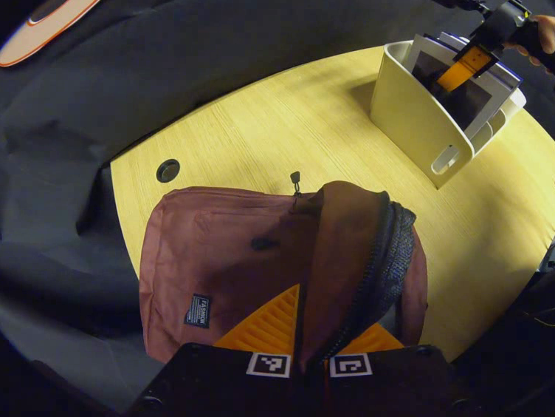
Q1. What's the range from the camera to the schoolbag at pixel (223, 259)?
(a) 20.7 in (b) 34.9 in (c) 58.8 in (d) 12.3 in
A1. (d)

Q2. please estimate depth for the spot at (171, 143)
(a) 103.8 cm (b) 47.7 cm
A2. (b)

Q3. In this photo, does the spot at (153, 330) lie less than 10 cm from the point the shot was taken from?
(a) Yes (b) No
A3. (b)

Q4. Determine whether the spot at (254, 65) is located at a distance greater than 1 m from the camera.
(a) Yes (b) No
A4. (b)

